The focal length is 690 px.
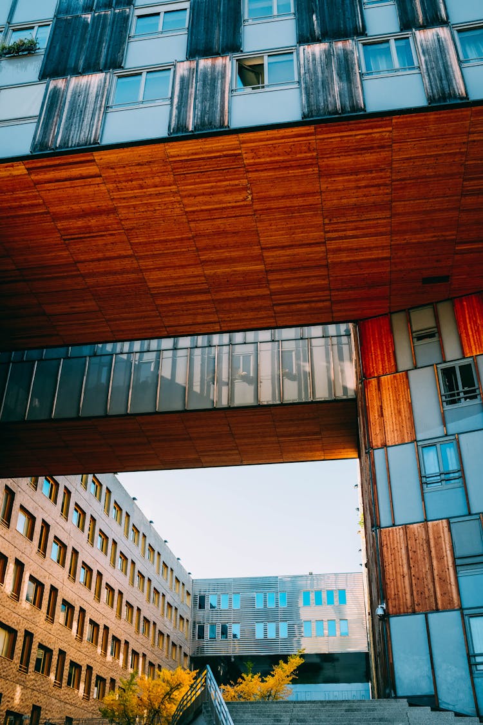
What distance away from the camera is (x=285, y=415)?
23.8 meters

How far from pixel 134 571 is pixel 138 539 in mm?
2136

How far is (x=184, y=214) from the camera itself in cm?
1731

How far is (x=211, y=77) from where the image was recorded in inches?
683

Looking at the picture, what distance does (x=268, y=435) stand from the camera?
83.0 ft

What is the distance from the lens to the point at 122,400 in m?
24.1

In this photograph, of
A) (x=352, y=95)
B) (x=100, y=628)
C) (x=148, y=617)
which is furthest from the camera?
(x=148, y=617)

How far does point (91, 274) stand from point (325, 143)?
24.0 feet

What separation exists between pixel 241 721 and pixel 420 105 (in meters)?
13.6

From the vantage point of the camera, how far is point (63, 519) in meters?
33.5

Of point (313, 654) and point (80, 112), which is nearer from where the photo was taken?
point (80, 112)

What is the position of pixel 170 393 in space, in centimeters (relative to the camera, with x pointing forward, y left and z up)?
(2389, 243, -107)

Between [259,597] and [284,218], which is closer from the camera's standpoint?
[284,218]

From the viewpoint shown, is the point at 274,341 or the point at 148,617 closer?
the point at 274,341

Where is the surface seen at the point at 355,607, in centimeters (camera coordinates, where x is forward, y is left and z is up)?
(5459, -901, -1930)

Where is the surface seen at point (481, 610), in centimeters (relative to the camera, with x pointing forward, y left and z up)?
(1585, -549, -568)

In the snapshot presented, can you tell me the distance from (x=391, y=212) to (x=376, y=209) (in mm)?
417

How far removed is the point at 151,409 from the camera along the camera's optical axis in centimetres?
2378

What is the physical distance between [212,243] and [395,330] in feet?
20.5

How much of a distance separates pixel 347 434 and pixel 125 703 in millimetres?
16531

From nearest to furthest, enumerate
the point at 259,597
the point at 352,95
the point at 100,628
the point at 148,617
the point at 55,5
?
1. the point at 352,95
2. the point at 55,5
3. the point at 100,628
4. the point at 148,617
5. the point at 259,597

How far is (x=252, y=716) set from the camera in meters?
13.9

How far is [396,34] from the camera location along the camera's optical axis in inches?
678
